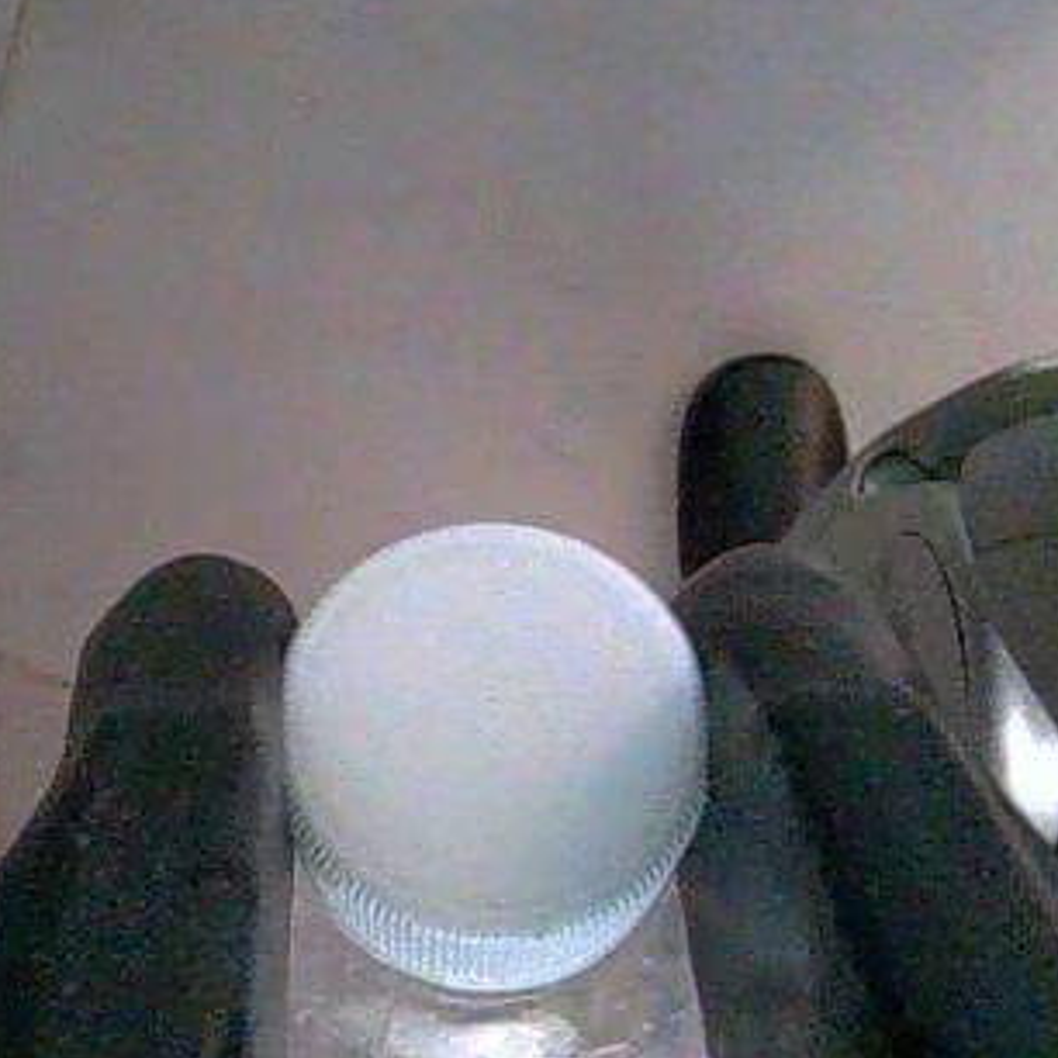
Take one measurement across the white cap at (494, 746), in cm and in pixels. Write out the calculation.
Real size ≈ 3.0 cm
Edge pixels: (494, 527), (494, 990)
Size in the image = 990 - 527 = 463 px
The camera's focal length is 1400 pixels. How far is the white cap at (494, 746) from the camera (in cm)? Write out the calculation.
Depth = focal length · real size / size in the image = 1400 · 3.0 / 463 = 9.1 cm
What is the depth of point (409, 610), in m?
0.088
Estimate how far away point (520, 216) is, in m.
0.589
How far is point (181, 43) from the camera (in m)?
0.593
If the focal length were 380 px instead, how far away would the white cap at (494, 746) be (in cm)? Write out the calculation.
Depth = focal length · real size / size in the image = 380 · 3.0 / 463 = 2.5 cm
